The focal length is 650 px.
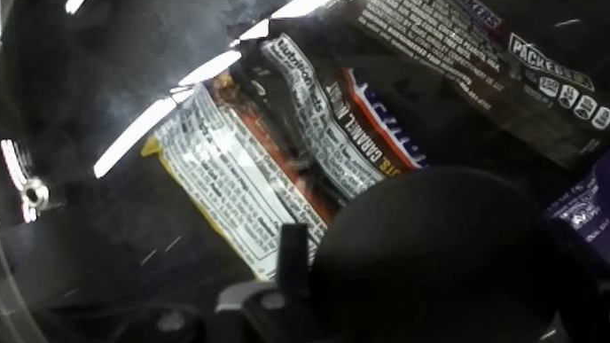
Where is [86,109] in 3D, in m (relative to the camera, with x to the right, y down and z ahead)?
(-0.083, -0.023, 0.245)

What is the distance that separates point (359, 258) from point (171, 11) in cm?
14.3

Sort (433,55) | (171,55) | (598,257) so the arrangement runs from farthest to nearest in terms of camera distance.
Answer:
(171,55) > (433,55) > (598,257)

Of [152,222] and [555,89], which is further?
[152,222]

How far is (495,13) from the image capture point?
24.3cm

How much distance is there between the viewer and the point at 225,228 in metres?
0.24

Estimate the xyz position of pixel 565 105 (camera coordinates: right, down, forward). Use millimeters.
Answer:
(94, -24, 236)

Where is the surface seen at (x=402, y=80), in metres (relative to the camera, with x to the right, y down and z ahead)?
(0.037, -0.035, 0.251)

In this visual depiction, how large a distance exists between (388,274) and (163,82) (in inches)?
5.62

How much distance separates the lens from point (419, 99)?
0.26 meters

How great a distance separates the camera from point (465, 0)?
23.4 centimetres

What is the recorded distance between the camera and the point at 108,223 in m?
0.26

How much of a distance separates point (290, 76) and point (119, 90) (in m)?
0.07

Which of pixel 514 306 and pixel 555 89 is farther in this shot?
pixel 555 89

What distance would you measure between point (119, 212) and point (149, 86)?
0.05 meters

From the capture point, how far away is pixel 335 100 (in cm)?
24.1

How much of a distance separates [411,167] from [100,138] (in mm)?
122

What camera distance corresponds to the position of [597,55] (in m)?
0.26

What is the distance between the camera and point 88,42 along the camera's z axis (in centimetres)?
23.7

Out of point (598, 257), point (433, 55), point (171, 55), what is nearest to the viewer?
point (598, 257)

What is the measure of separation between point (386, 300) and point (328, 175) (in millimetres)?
103

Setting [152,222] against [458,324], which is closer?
[458,324]

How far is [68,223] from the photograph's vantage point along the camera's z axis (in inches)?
9.83
